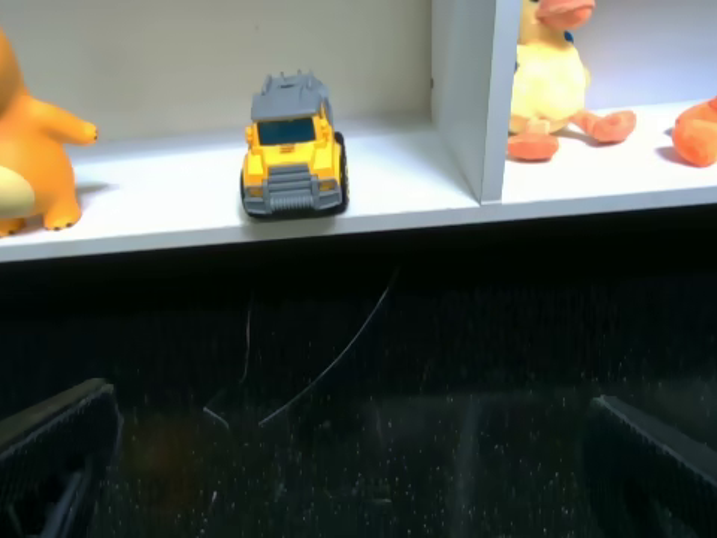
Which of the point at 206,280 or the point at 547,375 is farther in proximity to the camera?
the point at 206,280

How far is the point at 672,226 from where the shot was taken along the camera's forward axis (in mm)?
440

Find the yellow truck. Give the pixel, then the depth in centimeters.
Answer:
(292,147), 28.3 centimeters

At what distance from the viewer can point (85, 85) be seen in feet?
1.393

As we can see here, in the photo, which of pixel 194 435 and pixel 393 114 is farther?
pixel 393 114

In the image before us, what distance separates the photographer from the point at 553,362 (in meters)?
0.314

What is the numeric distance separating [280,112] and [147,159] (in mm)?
175

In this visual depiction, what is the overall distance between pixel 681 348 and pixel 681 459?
0.943 feet

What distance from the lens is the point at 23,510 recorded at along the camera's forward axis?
2.72 inches

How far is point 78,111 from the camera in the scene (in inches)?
17.18

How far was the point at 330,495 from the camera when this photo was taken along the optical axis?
244mm

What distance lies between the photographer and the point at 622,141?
1.146 ft

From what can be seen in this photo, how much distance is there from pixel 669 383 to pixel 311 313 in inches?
9.18

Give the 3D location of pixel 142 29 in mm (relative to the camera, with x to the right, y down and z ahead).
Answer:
(-186, -206, 401)

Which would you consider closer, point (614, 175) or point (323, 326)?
point (614, 175)

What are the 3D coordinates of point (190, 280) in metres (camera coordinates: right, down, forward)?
(-0.150, 0.010, 0.421)

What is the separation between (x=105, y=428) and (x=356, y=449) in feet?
0.637

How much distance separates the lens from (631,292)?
0.368 m
